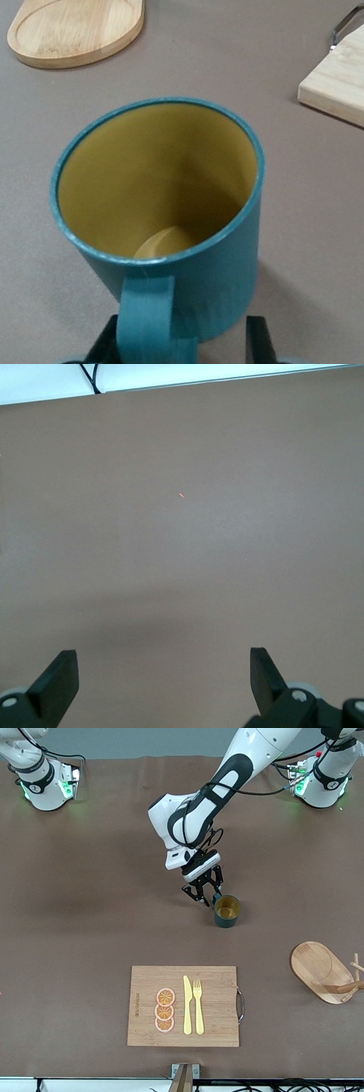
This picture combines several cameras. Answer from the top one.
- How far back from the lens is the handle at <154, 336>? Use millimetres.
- Around 126 millimetres
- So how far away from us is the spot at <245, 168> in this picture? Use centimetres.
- Around 17.2 centimetres
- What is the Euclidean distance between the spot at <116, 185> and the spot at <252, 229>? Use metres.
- Around 0.076 metres
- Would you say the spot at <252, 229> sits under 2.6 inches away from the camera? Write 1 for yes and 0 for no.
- 0
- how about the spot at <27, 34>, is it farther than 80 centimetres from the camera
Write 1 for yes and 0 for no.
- 0
